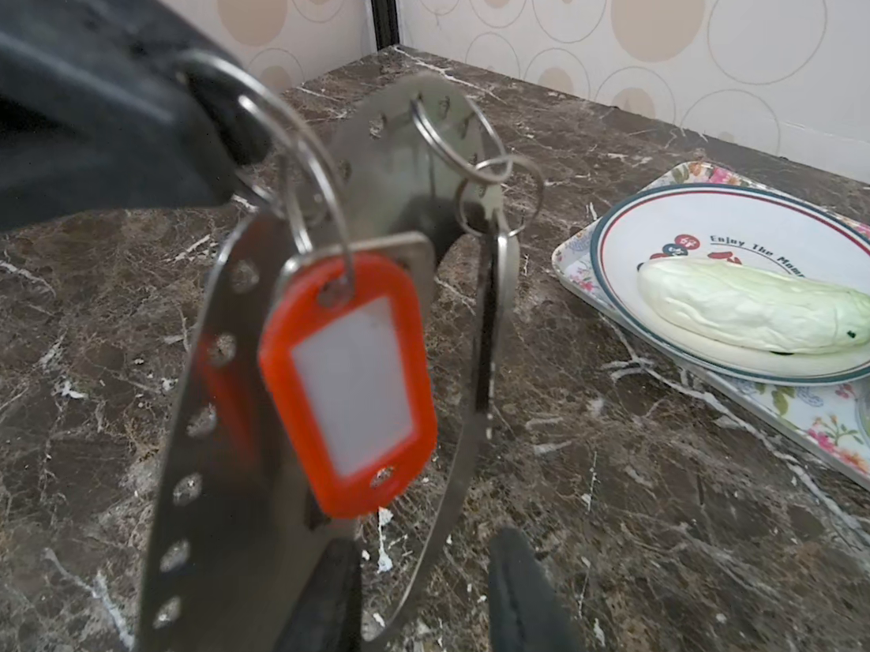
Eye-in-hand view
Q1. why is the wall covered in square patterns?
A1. the pattern on the wall is actually made of circles, not squares.

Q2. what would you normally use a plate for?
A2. a plate is normally used for holding or serving food.

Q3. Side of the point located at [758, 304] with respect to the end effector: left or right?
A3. right

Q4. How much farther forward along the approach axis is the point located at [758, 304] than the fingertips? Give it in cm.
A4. 21.2 centimeters

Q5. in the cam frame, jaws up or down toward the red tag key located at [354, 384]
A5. up

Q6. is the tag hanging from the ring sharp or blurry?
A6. blurry

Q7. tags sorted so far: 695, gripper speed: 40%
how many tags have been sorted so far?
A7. 695 tags

